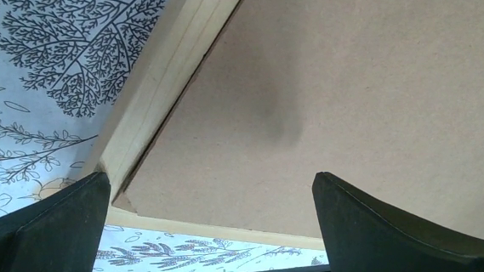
how far ahead along the gripper direction is the brown board located at column 388, row 74
Give it in cm. Answer in a sentence.
Along the gripper's pointing direction, the brown board located at column 388, row 74 lies ahead of the fingertips by 3.7cm.
Sideways adjustment for the brown board located at column 388, row 74 (cm)? Answer in a sentence.
The left/right displacement of the brown board located at column 388, row 74 relative to the tool tip is 7.5cm to the right.
